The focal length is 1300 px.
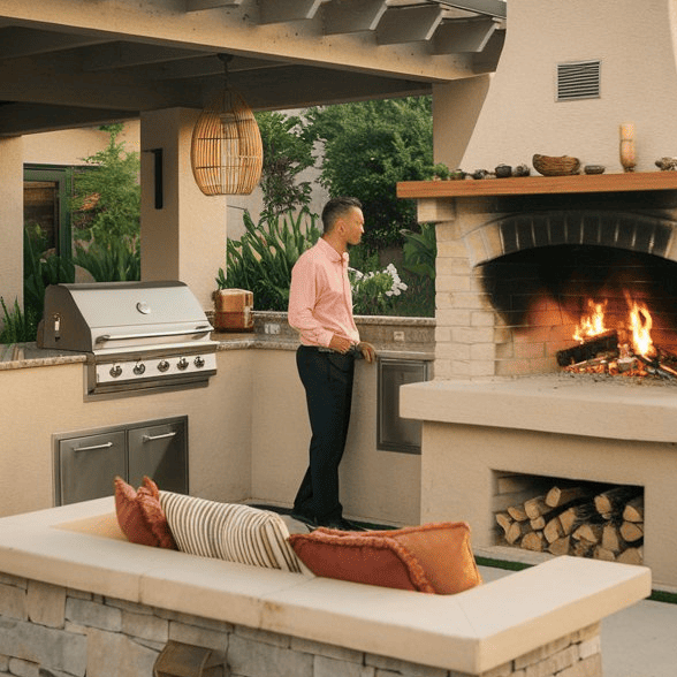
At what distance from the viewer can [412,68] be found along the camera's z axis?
28.3 feet

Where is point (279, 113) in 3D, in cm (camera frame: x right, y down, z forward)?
(-93, -353, 2019)

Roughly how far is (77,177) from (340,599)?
12653 millimetres

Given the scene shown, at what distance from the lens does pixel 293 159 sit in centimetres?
1965

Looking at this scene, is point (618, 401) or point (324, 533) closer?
point (324, 533)

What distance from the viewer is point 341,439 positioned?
6.94m

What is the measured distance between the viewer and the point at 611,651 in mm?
4737

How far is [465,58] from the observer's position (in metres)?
9.03

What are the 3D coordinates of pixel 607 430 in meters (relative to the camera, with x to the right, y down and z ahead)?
(1.19, 0.40, 5.77)

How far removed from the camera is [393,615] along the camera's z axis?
3.52 metres

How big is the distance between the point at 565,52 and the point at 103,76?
4.35 m

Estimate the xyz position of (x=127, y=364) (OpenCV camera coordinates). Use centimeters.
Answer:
(-113, 14, 698)

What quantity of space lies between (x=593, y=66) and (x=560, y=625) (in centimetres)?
332

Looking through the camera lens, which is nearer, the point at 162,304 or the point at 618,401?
the point at 618,401

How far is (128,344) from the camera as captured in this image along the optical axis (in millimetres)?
7027

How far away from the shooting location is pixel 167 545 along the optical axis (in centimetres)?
435

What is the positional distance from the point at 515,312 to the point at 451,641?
353 cm

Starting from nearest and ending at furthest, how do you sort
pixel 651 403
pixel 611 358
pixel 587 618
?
pixel 587 618 → pixel 651 403 → pixel 611 358

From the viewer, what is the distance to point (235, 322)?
8271 millimetres

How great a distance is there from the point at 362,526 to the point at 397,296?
7.72ft

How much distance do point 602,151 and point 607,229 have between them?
0.38 metres

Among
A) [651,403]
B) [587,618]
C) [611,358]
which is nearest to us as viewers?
[587,618]

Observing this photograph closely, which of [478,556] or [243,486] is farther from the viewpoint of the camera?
[243,486]
